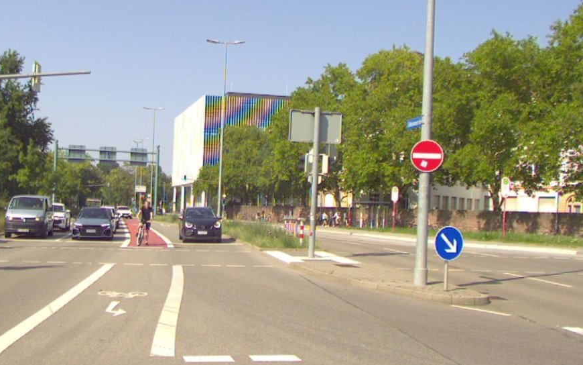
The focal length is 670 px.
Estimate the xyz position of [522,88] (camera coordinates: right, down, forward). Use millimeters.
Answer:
(18307, -7276, 60305)

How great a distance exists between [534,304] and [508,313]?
1.24 meters

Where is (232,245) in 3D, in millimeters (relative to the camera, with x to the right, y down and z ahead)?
(-2295, 2351, 26098)

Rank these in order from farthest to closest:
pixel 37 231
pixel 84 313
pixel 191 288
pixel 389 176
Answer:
1. pixel 389 176
2. pixel 37 231
3. pixel 191 288
4. pixel 84 313

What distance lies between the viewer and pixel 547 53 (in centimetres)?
5770

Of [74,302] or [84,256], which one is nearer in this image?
[74,302]

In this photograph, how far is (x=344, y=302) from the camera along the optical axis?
36.4ft

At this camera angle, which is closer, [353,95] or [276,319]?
[276,319]

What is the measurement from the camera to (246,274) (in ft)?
49.5

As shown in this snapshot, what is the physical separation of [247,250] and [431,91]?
54.7m

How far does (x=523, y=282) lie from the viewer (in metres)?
15.5

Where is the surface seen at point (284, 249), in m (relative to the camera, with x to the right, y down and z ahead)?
(-0.31, 2.27, 23.78)

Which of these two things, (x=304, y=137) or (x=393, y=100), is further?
(x=393, y=100)

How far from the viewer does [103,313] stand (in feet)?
29.6

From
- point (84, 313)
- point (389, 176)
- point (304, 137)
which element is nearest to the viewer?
point (84, 313)

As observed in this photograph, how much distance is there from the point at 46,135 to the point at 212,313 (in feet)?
234

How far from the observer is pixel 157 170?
68.8 meters

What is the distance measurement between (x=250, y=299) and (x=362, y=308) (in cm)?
181

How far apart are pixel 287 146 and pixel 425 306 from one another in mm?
64404

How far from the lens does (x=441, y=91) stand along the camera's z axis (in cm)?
6701

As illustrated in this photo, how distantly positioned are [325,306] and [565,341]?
327 centimetres

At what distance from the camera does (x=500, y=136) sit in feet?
187

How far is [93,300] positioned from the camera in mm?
10034
